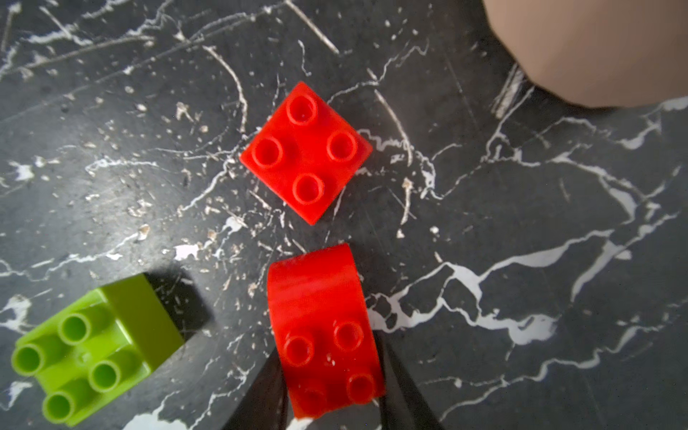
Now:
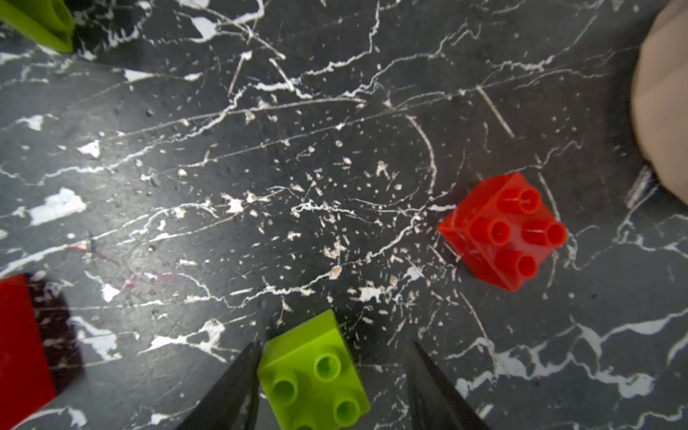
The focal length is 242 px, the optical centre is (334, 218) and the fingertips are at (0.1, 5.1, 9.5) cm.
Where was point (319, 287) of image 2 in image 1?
[127, 250]
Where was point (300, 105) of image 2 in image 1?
[80, 53]
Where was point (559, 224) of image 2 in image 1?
[348, 135]
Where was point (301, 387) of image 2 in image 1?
[55, 354]
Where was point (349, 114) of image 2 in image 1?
[137, 54]
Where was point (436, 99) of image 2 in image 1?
[237, 23]
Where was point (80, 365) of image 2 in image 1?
out of view
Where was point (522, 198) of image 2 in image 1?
[297, 109]
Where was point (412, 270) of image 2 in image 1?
[231, 220]
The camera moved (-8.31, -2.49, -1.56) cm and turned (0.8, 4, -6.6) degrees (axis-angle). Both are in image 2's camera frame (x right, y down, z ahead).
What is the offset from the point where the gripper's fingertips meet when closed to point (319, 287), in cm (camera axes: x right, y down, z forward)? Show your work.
In image 1: (127, 250)
Lens distortion: small
Without the rotation = (127, 250) rotated by (-0.8, -4, 6.6) degrees = (93, 229)
Disparity in x = 93 − 319 = -226 px
Pixels from centre = 93 − 334 = -241 px
Depth = (focal length × move right − pixels from centre × move ahead) ÷ disparity = (242 × (-8.31) − (-241) × (-1.56)) ÷ (-226) = (-2011.02 − 375.96) ÷ (-226) = -2386.98 ÷ (-226) = 10.6 cm
Right of the camera ≈ -0.7 cm
Down from the camera ≈ 2.8 cm
Offset = (right, down, depth) − fingertips = (-0.7, 2.8, 10.6) − (0.1, 5.1, 9.5) = (-0.8, -2.3, 1.1) cm
Would the fingertips close on that exact spot? no
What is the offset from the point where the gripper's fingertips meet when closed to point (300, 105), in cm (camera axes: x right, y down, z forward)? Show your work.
In image 1: (80, 53)
Lens distortion: small
Without the rotation = (80, 53) rotated by (-0.8, -4, 6.6) degrees = (67, 14)
Disparity in x = 67 − 300 = -233 px
Pixels from centre = 67 − 334 = -267 px
Depth = (focal length × move right − pixels from centre × move ahead) ÷ disparity = (242 × (-8.31) − (-267) × (-1.56)) ÷ (-233) = (-2011.02 − 416.52) ÷ (-233) = -2427.54 ÷ (-233) = 10.4 cm
Right of the camera ≈ -1.5 cm
Down from the camera ≈ -4.5 cm
Offset = (right, down, depth) − fingertips = (-1.5, -4.5, 10.4) − (0.1, 5.1, 9.5) = (-1.6, -9.6, 0.9) cm
Would the fingertips close on that exact spot? no
